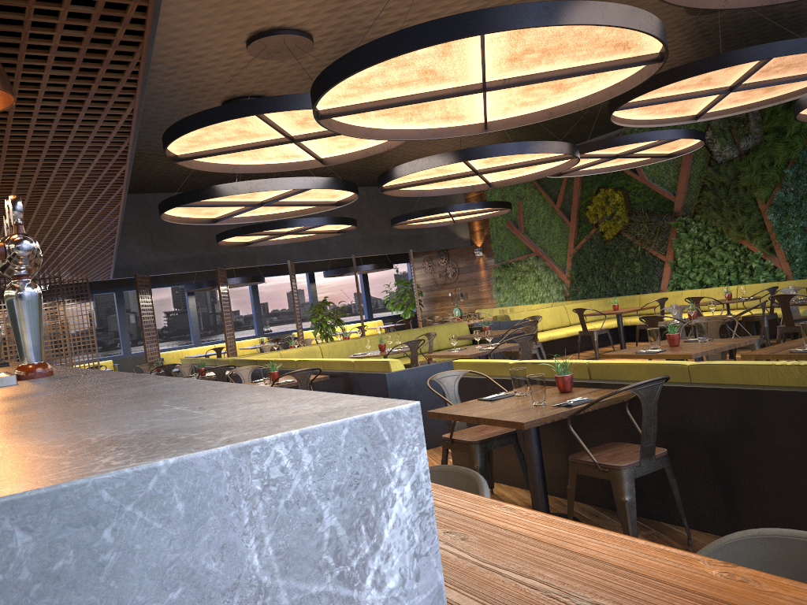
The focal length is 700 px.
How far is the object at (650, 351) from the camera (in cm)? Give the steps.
Opposite edges: (634, 352), (666, 351)
Real size ≈ 26.5 cm
Size in the image = √((666 − 634)² + (352 − 351)²) = 32 px
Distance from the camera = focal length × real size ÷ size in the image = 700 × 26.5 ÷ 32 = 579.7 cm
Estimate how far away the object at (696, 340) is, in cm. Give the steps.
Opposite edges: (683, 341), (712, 340)
Real size ≈ 24.9 cm
Size in the image = √((712 − 683)² + (341 − 340)²) = 29 px
Distance from the camera = focal length × real size ÷ size in the image = 700 × 24.9 ÷ 29 = 601.0 cm
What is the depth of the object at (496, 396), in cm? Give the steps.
Opposite edges: (479, 400), (514, 391)
Real size ≈ 23.3 cm
Size in the image = √((514 − 479)² + (400 − 391)²) = 36 px
Distance from the camera = focal length × real size ÷ size in the image = 700 × 23.3 ÷ 36 = 453.1 cm
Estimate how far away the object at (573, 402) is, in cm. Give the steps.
Opposite edges: (553, 406), (593, 398)
Real size ≈ 22.5 cm
Size in the image = √((593 − 553)² + (406 − 398)²) = 41 px
Distance from the camera = focal length × real size ÷ size in the image = 700 × 22.5 ÷ 41 = 384.1 cm
